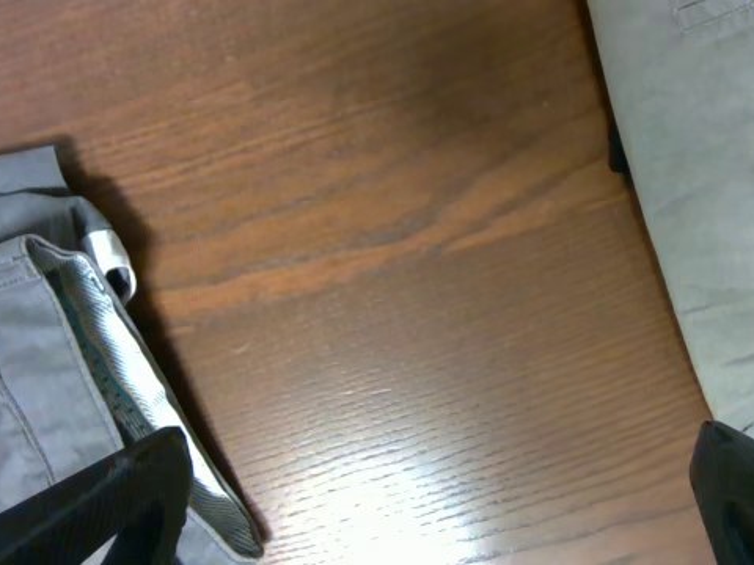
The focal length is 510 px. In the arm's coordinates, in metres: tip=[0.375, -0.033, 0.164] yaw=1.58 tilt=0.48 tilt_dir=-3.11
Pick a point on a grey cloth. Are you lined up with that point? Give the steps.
Grey cloth: at (55, 391)
Going straight down, the gripper lands at: (441, 363)
Gap right in the image ≈ -0.206 m
Gap up in the image ≈ -0.018 m
Image right, in the arm's axes = (cos(yaw), sin(yaw)) = (cos(1.58), sin(1.58)) = (-0.009, 1.000)
Image up, in the arm's axes = (-sin(yaw), cos(yaw)) = (-1.000, -0.009)
Move = gap right * image right + gap up * image up = -0.206 * (-0.009, 1.000) + (-0.018) * (-1.000, -0.009) = (0.020, -0.206) m
Target = tip + move = (0.375, -0.033) + (0.020, -0.206) = (0.395, -0.239) m
Distance to move = sqrt(0.020^2 + (-0.206)^2) = 0.207 m
Lined up (within 0.02 m)? 0.207 >= 0.02, so no
